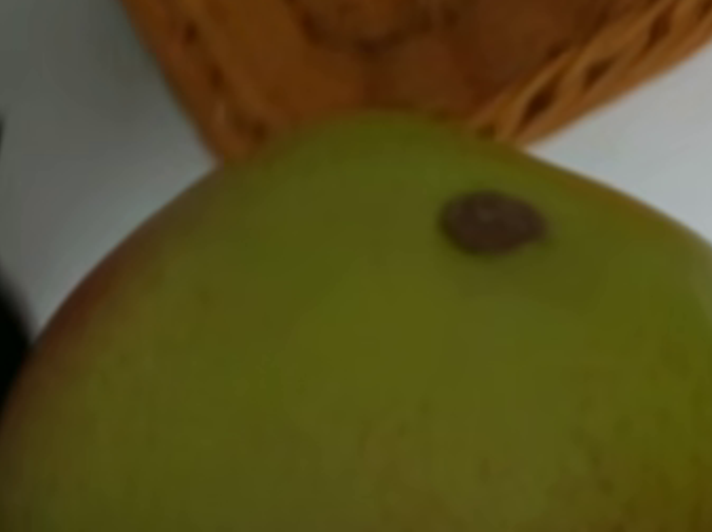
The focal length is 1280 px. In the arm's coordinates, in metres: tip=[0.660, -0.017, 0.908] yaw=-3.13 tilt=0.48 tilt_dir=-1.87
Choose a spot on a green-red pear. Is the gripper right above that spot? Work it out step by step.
Green-red pear: at (402, 431)
Where the gripper would land: (409, 474)
Gap right in the image ≈ -0.008 m
Gap up in the image ≈ 0.010 m
Image right, in the arm's axes = (cos(yaw), sin(yaw)) = (cos(-3.13), sin(-3.13)) = (-1.000, -0.012)
Image up, in the arm's axes = (-sin(yaw), cos(yaw)) = (0.012, -1.000)
Move = gap right * image right + gap up * image up = -0.008 * (-1.000, -0.012) + 0.010 * (0.012, -1.000) = (0.008, -0.010) m
New position = tip + move = (0.660, -0.017) + (0.008, -0.010) = (0.668, -0.027) m
Length of the move = sqrt(0.008^2 + (-0.010)^2) = 0.013 m
Lined up (within 0.02 m)? 0.013 < 0.02, so yes
